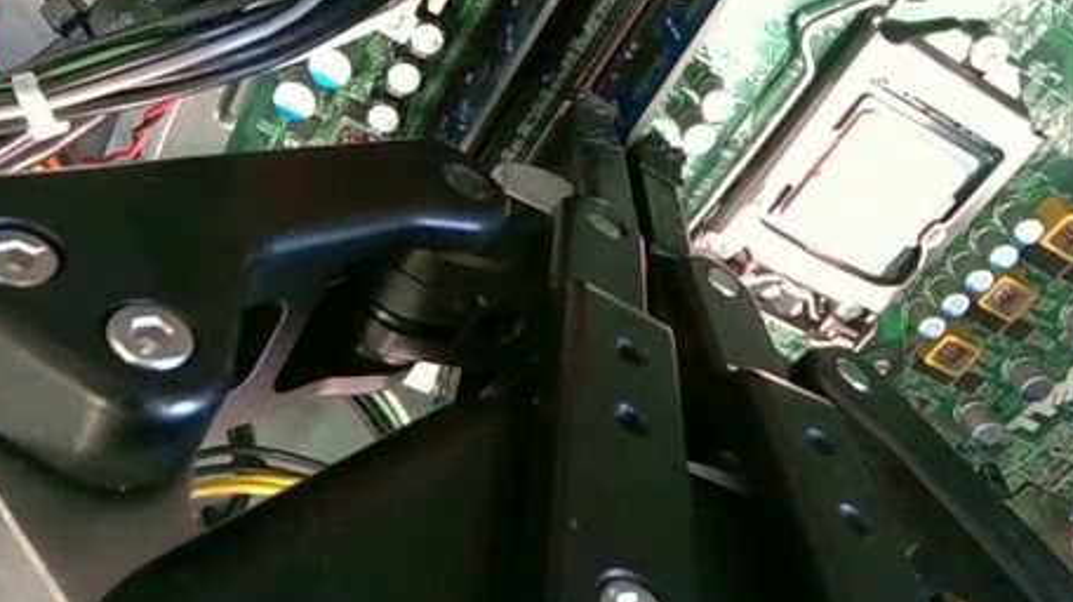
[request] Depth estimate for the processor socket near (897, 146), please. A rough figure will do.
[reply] 18 centimeters
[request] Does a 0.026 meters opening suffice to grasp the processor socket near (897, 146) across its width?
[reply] No
